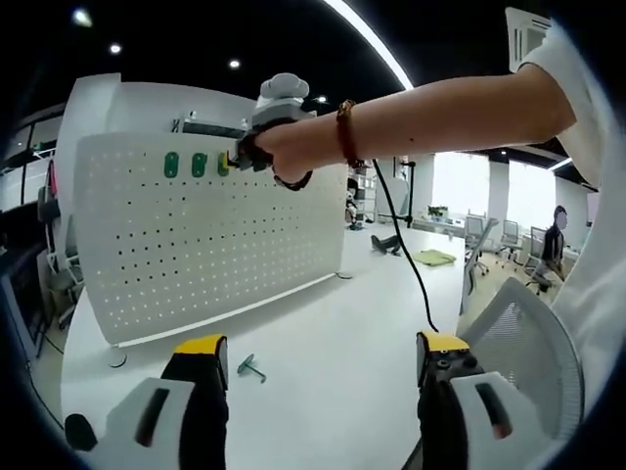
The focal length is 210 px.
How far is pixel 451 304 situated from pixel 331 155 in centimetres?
55.6

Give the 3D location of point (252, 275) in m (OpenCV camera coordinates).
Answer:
(-0.147, 0.080, 0.445)

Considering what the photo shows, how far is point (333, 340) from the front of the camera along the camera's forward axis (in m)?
0.363

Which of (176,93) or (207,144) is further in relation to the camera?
(176,93)

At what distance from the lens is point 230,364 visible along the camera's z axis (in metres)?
0.270

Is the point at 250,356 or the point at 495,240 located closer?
the point at 250,356

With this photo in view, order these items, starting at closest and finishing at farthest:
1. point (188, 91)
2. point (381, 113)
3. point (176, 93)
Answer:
1. point (381, 113)
2. point (176, 93)
3. point (188, 91)

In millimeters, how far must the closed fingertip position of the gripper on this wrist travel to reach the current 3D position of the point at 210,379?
76

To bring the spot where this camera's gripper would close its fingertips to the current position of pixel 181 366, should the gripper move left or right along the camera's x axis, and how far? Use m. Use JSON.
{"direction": "left", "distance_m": 0.056}

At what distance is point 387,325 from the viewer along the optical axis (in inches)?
16.27

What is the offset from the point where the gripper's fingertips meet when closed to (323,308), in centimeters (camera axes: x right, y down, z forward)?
(1.5, 11.5, 35.6)

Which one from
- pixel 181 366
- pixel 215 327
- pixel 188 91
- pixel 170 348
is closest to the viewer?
pixel 181 366

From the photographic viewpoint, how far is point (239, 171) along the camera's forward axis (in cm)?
37.1

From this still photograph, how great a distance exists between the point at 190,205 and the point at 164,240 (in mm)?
77

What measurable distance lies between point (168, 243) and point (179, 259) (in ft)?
0.122

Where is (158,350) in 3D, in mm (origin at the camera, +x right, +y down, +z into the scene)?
(-288, 199, 250)

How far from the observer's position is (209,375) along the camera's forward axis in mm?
62

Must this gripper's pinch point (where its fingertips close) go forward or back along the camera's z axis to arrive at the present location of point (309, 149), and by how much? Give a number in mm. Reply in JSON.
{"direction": "forward", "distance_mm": 45}

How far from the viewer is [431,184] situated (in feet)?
15.908

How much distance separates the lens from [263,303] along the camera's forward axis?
1.574 feet

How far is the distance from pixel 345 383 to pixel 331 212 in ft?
1.544

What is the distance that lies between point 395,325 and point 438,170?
571.8 centimetres

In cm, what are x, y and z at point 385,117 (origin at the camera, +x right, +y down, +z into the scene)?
(5.0, -9.0, 12.6)

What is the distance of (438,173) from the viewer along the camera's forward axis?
4744 millimetres

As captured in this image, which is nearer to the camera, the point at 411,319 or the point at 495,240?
the point at 411,319

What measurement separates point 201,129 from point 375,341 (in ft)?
8.509

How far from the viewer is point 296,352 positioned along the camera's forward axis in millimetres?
325
